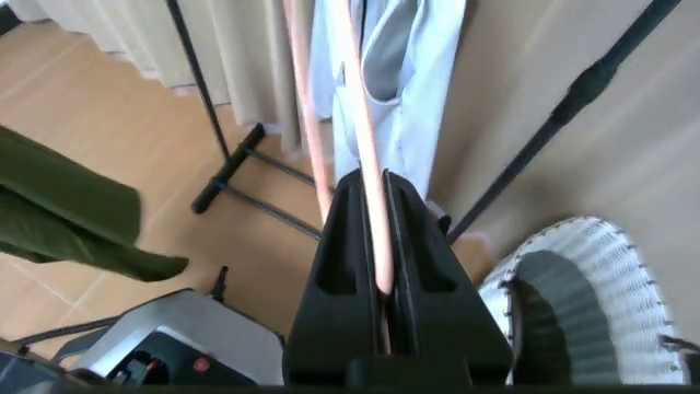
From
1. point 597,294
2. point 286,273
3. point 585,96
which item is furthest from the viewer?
point 286,273

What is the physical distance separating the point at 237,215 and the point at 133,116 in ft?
1.822

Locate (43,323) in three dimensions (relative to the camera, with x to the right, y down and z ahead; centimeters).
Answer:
(-84.9, 35.1, 97.4)

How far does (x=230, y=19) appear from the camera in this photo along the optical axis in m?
0.825

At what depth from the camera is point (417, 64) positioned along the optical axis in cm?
34.9

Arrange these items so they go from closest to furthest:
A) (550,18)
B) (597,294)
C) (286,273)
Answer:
(550,18), (597,294), (286,273)

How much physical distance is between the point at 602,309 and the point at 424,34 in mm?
767

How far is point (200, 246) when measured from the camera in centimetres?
109.8

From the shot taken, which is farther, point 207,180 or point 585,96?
point 207,180

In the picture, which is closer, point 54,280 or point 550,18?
point 550,18

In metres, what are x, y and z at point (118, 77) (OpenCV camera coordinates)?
(-0.864, -0.451, 1.320)

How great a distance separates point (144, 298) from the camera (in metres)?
1.014

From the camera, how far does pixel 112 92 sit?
1298mm

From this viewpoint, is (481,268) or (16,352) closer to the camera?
(16,352)

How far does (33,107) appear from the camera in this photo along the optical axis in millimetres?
1269

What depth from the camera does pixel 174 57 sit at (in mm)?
1139

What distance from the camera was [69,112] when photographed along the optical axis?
4.157 ft

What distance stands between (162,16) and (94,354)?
0.886 metres

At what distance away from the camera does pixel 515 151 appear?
33.55 inches

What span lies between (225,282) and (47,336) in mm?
476

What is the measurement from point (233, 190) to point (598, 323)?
1.048 metres

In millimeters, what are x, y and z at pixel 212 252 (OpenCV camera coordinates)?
(-419, 169, 1092)

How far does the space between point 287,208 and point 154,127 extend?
57.0cm
